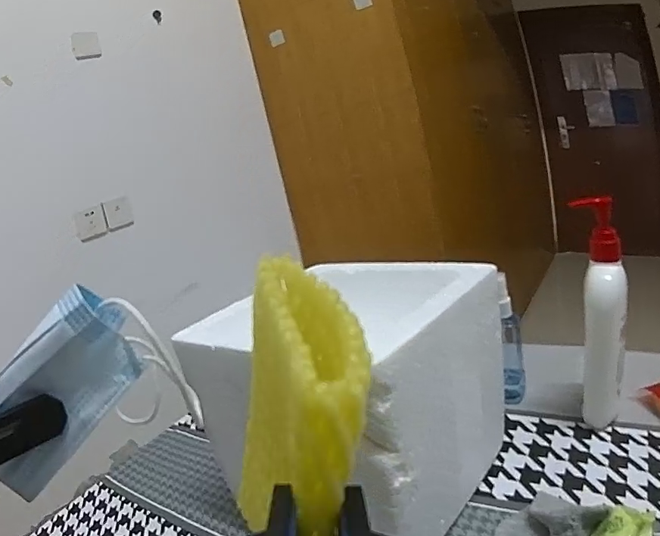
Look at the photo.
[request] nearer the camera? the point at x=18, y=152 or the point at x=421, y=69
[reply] The point at x=18, y=152.
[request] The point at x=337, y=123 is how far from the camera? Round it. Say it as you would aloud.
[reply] One hundred fifty-six centimetres.
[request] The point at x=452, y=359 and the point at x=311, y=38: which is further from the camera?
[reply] The point at x=311, y=38.
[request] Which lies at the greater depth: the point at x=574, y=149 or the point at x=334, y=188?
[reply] The point at x=574, y=149.
